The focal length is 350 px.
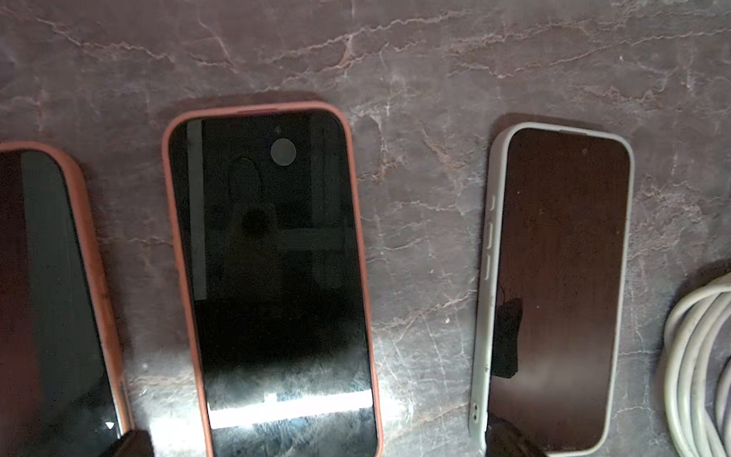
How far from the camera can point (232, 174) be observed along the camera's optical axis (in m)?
0.136

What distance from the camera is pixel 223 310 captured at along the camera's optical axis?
0.441 feet

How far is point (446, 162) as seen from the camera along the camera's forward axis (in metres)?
0.174

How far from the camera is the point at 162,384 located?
0.434 ft

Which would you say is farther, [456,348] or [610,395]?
[610,395]

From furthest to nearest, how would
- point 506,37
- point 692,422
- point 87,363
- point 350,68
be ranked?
point 692,422, point 506,37, point 350,68, point 87,363

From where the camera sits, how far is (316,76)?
0.505 feet

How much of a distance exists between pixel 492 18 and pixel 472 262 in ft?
0.361

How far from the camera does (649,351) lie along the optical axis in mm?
216

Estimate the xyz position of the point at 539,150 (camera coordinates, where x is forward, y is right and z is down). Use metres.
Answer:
(0.179, 0.080, -0.034)

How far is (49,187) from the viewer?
0.113 meters

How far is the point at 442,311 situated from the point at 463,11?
0.134 meters

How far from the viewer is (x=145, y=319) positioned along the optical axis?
13.0 cm

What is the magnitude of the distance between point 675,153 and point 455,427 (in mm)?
186

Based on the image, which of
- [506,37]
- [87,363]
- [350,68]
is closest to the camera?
[87,363]

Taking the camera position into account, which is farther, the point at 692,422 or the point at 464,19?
the point at 692,422

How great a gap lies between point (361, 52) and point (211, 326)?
0.420 ft

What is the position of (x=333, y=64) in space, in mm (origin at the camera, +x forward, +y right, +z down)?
(156, -15, -67)

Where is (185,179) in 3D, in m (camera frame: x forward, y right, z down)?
(0.130, -0.071, -0.018)

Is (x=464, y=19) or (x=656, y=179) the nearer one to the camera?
(x=464, y=19)

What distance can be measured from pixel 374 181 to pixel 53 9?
0.140 metres

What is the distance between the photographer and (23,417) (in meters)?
0.111

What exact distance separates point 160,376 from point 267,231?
72 mm
